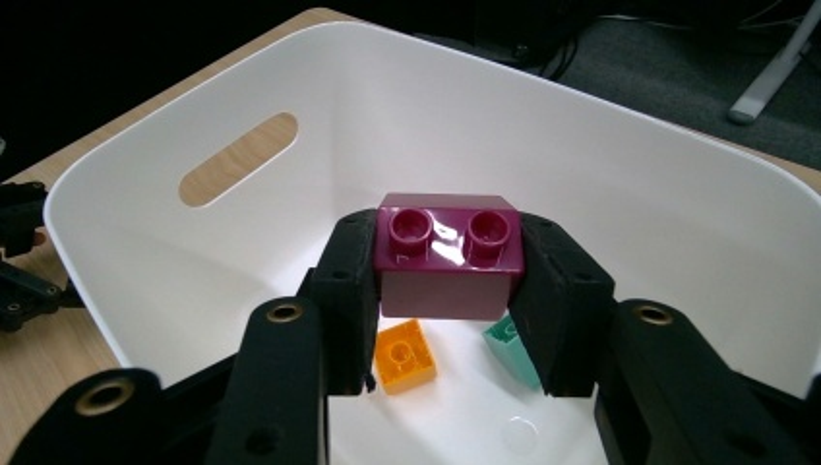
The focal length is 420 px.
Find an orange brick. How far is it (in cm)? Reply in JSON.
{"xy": [407, 355], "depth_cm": 24.3}
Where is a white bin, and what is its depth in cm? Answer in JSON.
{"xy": [620, 165], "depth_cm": 17.8}
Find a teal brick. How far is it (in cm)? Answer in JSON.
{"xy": [510, 351], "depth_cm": 22.8}
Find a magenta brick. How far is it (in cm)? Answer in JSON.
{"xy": [448, 254], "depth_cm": 9.5}
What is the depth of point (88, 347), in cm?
30.3
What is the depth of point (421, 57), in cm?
22.0
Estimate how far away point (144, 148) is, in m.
0.208
